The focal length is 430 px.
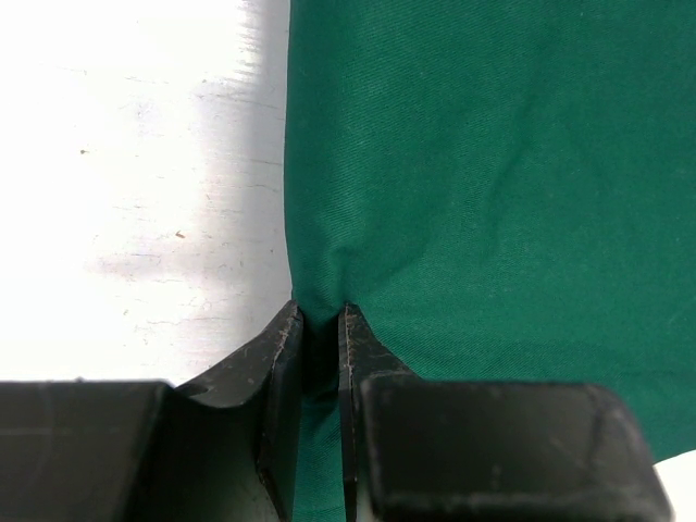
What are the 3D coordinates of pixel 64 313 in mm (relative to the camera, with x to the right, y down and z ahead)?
(-117, 21, 179)

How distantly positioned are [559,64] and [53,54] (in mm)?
185

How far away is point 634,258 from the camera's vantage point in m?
0.192

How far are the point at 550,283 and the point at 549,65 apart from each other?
8.9 cm

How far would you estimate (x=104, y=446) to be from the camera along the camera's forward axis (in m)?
0.031

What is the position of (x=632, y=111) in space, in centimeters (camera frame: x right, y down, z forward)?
(11.9, -6.3, 17.2)

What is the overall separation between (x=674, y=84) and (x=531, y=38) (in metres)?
0.068

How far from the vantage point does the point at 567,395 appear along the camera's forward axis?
3.3 centimetres

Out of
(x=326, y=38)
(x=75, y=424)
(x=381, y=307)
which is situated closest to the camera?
(x=75, y=424)

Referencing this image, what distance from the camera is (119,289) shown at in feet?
0.597

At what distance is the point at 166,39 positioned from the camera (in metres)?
0.155

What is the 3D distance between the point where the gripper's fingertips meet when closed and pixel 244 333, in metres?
0.070

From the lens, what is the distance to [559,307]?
0.627ft

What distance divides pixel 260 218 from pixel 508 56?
116 millimetres

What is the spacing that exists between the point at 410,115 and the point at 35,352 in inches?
7.15

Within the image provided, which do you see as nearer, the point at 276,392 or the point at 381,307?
the point at 276,392

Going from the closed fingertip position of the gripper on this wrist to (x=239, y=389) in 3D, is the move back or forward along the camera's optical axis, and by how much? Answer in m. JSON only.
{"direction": "back", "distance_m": 0.075}

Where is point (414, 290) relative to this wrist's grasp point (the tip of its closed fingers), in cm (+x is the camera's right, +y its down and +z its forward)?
(3.5, -0.7, 1.9)

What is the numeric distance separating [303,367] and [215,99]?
109 mm

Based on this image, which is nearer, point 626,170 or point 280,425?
point 280,425

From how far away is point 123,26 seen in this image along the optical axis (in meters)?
0.150

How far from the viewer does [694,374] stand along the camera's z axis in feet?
0.713

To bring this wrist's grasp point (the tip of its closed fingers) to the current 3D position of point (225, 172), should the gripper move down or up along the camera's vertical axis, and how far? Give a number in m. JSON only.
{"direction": "up", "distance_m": 0.055}

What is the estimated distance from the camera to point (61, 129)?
0.156 m

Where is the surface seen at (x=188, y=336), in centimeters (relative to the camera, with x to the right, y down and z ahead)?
(-7.0, 3.3, 19.8)

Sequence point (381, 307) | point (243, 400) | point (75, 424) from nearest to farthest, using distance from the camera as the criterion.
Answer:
point (75, 424)
point (243, 400)
point (381, 307)

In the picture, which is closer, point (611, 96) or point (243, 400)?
point (243, 400)
